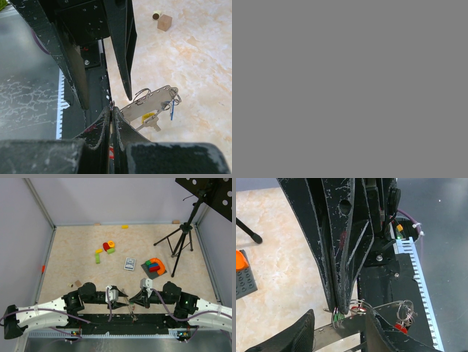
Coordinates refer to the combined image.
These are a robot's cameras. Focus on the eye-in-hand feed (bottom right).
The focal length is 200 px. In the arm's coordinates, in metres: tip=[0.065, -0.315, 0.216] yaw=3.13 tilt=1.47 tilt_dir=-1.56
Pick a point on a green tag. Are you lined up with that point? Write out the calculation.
Green tag: at (338, 316)
Going straight down, the gripper lands at: (341, 313)
Offset right in the image ≈ -0.003 m
Offset up in the image ≈ 0.001 m
Image right, in the arm's axes = (cos(yaw), sin(yaw)) = (cos(3.13), sin(3.13)) = (-1.000, 0.012)
Image up, in the arm's axes = (-sin(yaw), cos(yaw)) = (-0.012, -1.000)
Move = offset right × image right + offset up × image up = -0.003 × (-1.000, 0.012) + 0.001 × (-0.012, -1.000) = (0.003, -0.001) m
New position = tip + move = (0.065, -0.315) + (0.003, -0.001) = (0.068, -0.316) m
Length of the move = √(0.003² + (-0.001)²) = 0.003 m
Lined up (within 0.02 m)? 0.003 < 0.02, so yes
